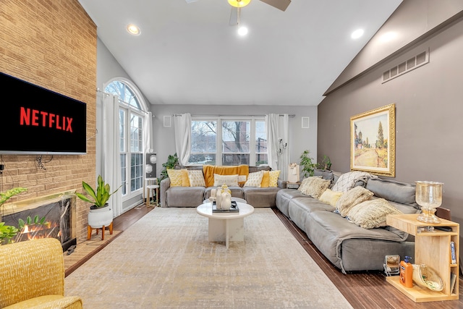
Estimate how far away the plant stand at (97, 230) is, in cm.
305.9
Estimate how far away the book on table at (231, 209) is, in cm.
292.2
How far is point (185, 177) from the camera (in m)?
5.168
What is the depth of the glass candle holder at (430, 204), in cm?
196.4
